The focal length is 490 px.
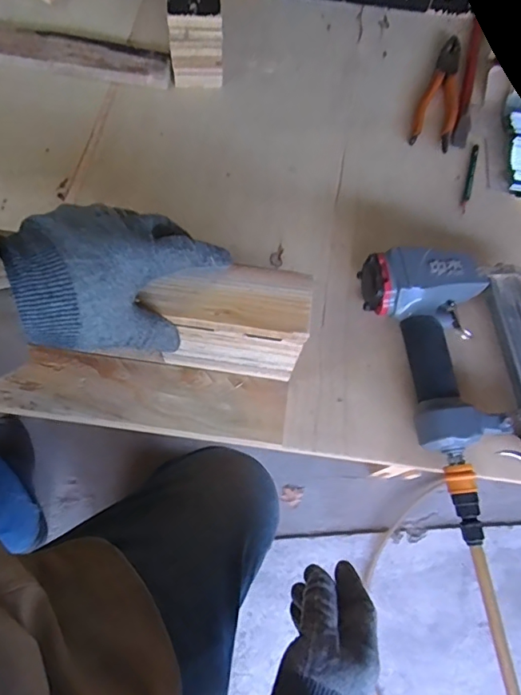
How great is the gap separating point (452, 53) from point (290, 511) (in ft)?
2.753

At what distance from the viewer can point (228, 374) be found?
45.6cm

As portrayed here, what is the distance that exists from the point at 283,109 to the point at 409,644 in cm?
95.3

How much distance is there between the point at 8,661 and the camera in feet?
1.125

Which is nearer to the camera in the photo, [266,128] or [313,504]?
[266,128]

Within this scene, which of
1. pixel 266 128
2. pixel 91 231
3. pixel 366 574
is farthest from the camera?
pixel 366 574

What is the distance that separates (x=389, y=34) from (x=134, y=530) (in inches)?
27.82

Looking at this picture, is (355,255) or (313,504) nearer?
(355,255)

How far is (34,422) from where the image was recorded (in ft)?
3.129

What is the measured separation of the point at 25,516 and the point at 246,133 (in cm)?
73.2

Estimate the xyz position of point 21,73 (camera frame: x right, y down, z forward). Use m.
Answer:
(-0.288, -0.330, 0.587)

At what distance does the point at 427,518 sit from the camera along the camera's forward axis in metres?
1.011

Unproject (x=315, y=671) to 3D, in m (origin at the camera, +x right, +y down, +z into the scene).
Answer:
(0.042, 0.247, 0.372)

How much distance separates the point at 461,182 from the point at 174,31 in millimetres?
369

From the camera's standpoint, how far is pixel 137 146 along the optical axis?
0.566 meters

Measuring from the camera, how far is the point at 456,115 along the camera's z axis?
60.6cm

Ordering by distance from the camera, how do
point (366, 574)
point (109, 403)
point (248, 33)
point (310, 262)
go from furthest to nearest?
point (366, 574)
point (248, 33)
point (310, 262)
point (109, 403)

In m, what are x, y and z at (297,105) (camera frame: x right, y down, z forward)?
(0.046, -0.301, 0.607)

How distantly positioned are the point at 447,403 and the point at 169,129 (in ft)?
1.419

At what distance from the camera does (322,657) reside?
378mm

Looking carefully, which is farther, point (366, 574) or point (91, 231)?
point (366, 574)

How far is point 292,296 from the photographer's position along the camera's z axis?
0.378 metres

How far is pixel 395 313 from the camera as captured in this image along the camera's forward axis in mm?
470
